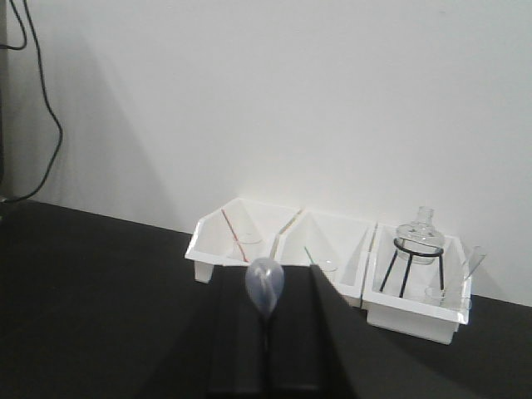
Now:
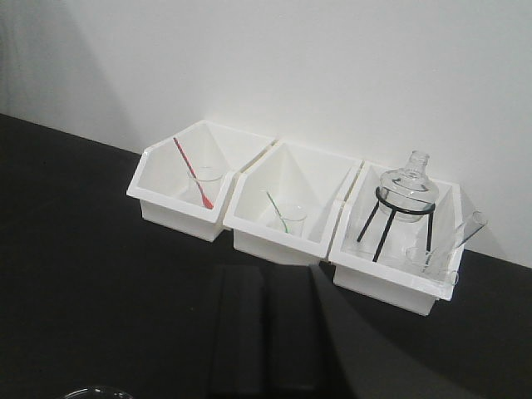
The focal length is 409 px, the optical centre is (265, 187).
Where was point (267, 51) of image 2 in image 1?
[290, 140]
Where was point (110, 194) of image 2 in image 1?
[163, 262]
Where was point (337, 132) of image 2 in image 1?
[352, 200]
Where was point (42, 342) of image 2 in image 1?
[142, 372]
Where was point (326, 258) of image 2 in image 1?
[360, 298]
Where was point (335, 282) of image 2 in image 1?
[369, 321]
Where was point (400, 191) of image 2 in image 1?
[414, 238]
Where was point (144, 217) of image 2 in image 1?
[196, 278]
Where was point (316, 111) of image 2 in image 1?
[333, 184]
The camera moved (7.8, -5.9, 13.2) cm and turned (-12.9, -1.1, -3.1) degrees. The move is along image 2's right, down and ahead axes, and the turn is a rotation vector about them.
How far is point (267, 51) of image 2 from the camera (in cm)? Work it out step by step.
In image 1: (290, 140)
Lens distortion: small
Without the rotation = (290, 140) rotated by (12.9, 1.1, 3.1) degrees = (305, 44)
Parallax in x = 305 - 267 = 38 px
Pixels from centre = 305 - 265 = 40 px
Depth = (focal length * move right - pixels from centre * move ahead) / parallax = (409 * 7.8 - 40 * 13.2) / 38 = (3190.2 - 528) / 38 = 2662.2 / 38 = 70.1 cm
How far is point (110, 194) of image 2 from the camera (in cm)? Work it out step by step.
In image 1: (163, 262)
Lens distortion: small
Without the rotation = (163, 262) rotated by (12.9, 1.1, 3.1) degrees = (171, 164)
Parallax in x = 171 - 110 = 61 px
Pixels from centre = 171 - 265 = -94 px
Depth = (focal length * move right - pixels from centre * move ahead) / parallax = (409 * 7.8 - (-94) * 13.2) / 61 = (3190.2 - (-1240.8)) / 61 = 4431 / 61 = 72.6 cm
